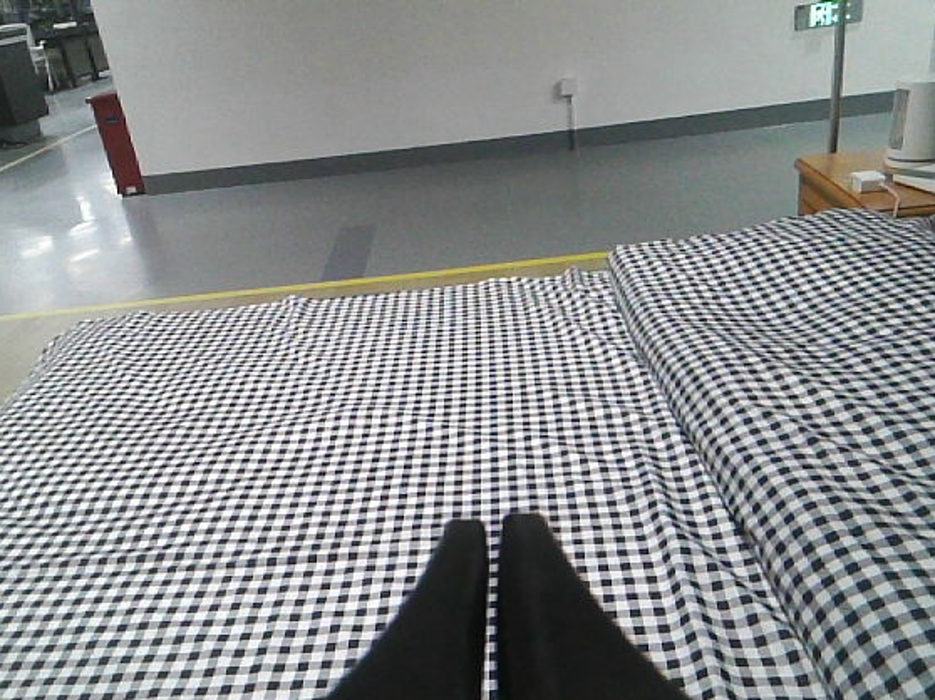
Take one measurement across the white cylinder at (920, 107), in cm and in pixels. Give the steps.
Real size: about 17.6 cm
Opposite edges: (916, 160), (923, 75)
Size in the image = sqrt((923 - 916)^2 + (160 - 75)^2) = 85 px
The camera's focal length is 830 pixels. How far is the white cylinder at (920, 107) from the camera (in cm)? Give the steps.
Depth = focal length * real size / size in the image = 830 * 17.6 / 85 = 171.9 cm
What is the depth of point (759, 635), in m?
0.683
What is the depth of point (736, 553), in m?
0.776
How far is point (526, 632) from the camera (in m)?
0.087
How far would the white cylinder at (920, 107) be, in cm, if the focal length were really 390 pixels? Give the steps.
Depth = focal length * real size / size in the image = 390 * 17.6 / 85 = 80.8 cm
